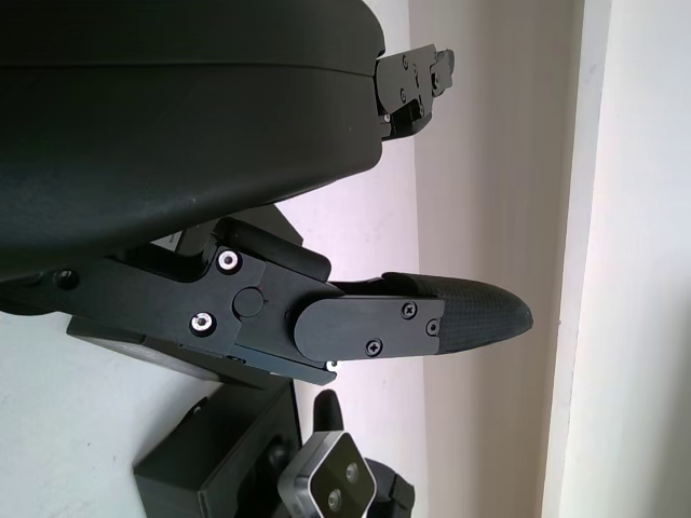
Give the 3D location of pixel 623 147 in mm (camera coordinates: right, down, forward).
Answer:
(208, -82, 313)

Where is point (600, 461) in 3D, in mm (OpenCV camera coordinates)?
(241, 193, 395)

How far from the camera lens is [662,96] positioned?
297mm

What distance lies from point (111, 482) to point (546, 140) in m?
0.339

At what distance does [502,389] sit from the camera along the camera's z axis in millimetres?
403

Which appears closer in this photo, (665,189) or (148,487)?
(148,487)

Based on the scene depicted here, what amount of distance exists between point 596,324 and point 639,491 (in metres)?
0.175

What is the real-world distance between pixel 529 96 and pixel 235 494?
323mm

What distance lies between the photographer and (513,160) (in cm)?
33.9

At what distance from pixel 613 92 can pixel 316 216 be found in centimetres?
24.7

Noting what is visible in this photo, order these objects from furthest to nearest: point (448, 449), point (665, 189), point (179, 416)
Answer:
1. point (448, 449)
2. point (665, 189)
3. point (179, 416)

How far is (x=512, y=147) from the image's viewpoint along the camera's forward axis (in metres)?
0.336

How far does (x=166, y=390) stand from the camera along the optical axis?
0.466ft

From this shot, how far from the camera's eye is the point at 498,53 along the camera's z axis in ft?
1.048

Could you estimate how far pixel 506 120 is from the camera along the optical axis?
1.090 feet

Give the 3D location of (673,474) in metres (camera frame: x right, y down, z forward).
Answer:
(0.292, 0.194, 0.374)

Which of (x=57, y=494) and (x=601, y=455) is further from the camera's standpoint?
(x=601, y=455)

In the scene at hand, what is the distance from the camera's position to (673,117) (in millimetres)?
298

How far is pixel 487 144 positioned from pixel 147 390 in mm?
306

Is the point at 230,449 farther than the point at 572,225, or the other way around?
the point at 572,225

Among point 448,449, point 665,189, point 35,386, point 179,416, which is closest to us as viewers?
point 35,386

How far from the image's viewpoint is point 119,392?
0.127 m

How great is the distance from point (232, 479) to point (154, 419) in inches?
1.28
